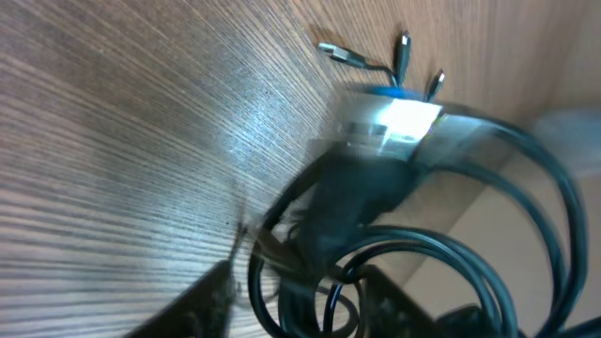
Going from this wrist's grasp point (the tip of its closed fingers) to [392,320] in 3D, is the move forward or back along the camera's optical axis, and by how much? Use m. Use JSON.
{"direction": "back", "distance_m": 0.030}

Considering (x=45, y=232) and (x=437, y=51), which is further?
(x=437, y=51)

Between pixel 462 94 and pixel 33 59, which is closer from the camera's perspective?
pixel 33 59

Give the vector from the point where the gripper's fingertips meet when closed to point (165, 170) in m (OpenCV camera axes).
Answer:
(-0.064, -0.033, 0.051)

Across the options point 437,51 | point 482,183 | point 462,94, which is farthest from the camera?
point 482,183

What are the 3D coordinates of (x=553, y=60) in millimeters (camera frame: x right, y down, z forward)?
(424, -184, 506)

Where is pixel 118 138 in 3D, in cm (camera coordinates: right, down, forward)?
(-7.5, -1.3, 12.4)

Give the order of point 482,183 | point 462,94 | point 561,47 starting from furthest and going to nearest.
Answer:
point 482,183 → point 561,47 → point 462,94

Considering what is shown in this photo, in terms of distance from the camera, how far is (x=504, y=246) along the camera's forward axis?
723 mm

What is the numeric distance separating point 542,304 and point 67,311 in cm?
85.1

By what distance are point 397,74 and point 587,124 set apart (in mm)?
729

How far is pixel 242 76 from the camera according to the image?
0.479ft

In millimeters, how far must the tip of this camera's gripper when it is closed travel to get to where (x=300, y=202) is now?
134

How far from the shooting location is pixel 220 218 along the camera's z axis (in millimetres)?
190

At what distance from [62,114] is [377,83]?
18.5 centimetres

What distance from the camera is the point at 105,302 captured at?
167 mm

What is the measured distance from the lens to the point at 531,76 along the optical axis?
18.78 inches

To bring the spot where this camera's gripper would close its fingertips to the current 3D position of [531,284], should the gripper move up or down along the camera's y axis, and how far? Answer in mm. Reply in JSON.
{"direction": "down", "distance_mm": 224}

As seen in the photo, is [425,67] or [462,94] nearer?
[425,67]

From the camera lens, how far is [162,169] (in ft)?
0.476

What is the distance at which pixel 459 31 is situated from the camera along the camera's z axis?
0.255 m

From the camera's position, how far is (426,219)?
55.1 cm

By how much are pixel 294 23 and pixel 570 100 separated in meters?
0.767

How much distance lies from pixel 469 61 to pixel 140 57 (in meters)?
0.300

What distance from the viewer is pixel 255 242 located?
0.754ft

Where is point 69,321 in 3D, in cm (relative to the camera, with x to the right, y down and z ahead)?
(-12.2, 8.0, 15.9)

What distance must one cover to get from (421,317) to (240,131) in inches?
5.00
